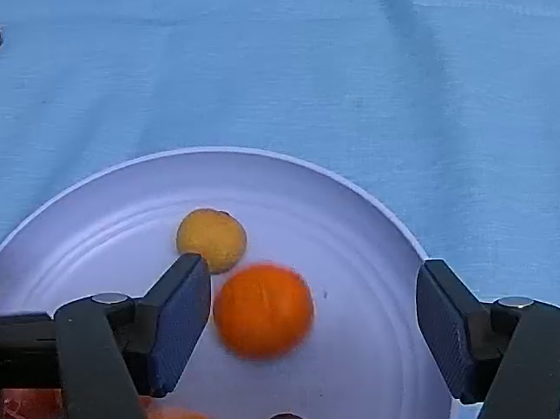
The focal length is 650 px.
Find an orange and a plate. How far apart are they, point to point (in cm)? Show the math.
Orange: at (264, 310), depth ≈ 22.8 cm
Plate: at (365, 377), depth ≈ 22.8 cm
Offset across the image ≈ 4.6 cm
Depth offset = 22.8 - 22.8 = 0.0 cm
Total distance = √(offset across the image² + depth offset²) = √(4.6² + 0.0²) = 4.6 cm
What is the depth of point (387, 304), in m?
0.24
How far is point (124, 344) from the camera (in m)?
0.09
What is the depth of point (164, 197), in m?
0.28
